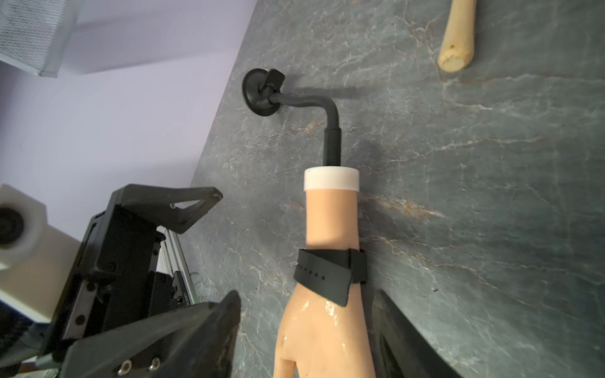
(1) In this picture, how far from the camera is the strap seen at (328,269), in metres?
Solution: I'd estimate 0.137 m.
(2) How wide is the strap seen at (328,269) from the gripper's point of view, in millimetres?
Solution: That'd be about 35 mm.
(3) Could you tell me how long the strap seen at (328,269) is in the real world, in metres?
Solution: Roughly 0.058 m.
